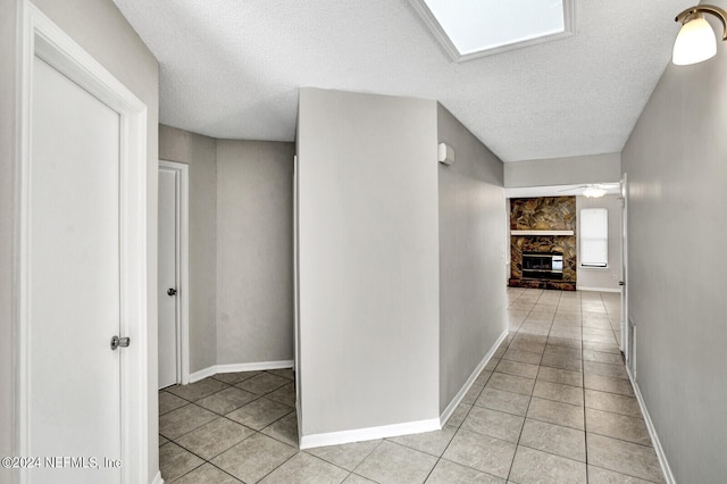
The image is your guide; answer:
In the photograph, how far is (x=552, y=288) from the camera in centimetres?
964

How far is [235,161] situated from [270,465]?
2908mm

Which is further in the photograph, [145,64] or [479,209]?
[479,209]

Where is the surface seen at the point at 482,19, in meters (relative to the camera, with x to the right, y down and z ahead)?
(0.56, -1.05, 1.68)

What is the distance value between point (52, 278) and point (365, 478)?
6.36 feet

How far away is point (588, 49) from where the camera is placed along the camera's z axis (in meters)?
1.97

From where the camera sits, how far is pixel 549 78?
2.35 metres

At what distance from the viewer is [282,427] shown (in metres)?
2.76

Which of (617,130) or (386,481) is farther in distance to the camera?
(617,130)

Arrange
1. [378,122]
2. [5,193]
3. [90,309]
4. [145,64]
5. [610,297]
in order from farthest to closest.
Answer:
1. [610,297]
2. [378,122]
3. [145,64]
4. [90,309]
5. [5,193]

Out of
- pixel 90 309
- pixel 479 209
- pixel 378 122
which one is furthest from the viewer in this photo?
pixel 479 209

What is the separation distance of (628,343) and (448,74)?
3465 millimetres

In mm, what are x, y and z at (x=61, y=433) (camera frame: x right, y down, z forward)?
(-1201, 762, 1422)

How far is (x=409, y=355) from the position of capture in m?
2.70

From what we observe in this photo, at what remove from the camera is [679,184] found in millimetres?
1948

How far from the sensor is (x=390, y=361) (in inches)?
104

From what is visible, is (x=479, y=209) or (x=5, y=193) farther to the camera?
(x=479, y=209)

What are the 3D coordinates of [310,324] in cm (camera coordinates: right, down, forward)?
(-37, 58, 251)

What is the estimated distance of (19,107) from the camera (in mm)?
1033

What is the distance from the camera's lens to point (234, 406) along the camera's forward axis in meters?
3.11

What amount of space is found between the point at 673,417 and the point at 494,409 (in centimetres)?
126

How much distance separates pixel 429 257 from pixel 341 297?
75cm

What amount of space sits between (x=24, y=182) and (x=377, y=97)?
2.09 meters
